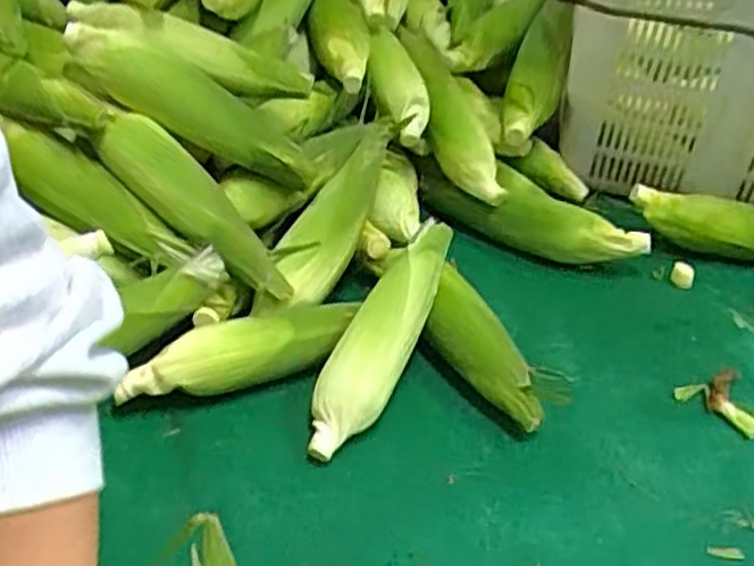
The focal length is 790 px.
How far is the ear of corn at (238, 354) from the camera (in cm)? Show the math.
Opposite edges: (120, 381), (346, 329)
Actual span: about 21.5 cm
Apparent span = sqrt((346 - 120)^2 + (381 - 329)^2) = 232 px
Depth = focal length * actual span / apparent span = 790 * 21.5 / 232 = 73.2 cm
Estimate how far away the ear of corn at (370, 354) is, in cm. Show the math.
Opposite edges: (446, 224), (313, 458)
Actual span: about 25.0 cm
Apparent span = sqrt((446 - 313)^2 + (458 - 224)^2) = 269 px
Depth = focal length * actual span / apparent span = 790 * 25.0 / 269 = 73.4 cm
